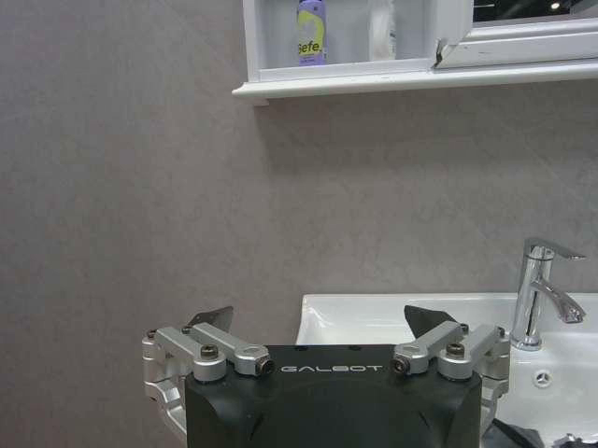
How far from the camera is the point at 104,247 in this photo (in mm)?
765

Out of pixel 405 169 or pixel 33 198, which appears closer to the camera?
pixel 405 169

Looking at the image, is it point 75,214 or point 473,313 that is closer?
point 473,313

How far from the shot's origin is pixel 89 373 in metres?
0.843

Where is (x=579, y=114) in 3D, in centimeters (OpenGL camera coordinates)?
(46.8, 19.1, -61.0)

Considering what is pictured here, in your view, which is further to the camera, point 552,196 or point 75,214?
point 75,214

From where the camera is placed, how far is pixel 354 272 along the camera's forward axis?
716mm

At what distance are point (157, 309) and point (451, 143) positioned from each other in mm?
671

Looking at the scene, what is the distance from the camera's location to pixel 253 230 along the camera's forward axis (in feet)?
2.362

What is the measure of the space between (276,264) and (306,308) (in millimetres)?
105

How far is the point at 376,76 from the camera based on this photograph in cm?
52.9

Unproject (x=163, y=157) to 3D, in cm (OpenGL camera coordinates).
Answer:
(-26.4, 13.8, -70.9)

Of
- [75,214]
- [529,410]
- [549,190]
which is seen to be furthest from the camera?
[75,214]

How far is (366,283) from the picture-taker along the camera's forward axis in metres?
0.718

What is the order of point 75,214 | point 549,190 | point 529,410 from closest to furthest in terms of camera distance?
point 529,410 < point 549,190 < point 75,214

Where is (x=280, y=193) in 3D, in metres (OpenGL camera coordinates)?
(-0.036, 0.066, -0.697)

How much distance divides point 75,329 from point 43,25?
0.619 m

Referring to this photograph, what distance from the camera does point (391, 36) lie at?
54.1 centimetres

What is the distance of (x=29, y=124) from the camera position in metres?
0.724

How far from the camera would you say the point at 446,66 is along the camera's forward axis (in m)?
0.517

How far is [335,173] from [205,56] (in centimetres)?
31.5

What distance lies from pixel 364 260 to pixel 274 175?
0.780 feet

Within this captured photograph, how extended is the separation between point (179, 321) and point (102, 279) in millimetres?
188
